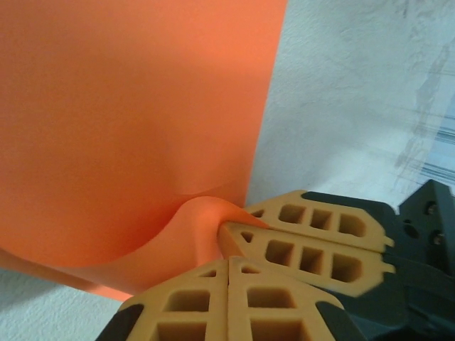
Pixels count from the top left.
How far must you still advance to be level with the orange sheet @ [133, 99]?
1 cm.

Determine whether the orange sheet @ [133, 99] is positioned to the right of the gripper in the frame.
No.

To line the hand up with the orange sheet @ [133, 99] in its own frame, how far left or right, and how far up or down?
3 cm to the left, 6 cm up.

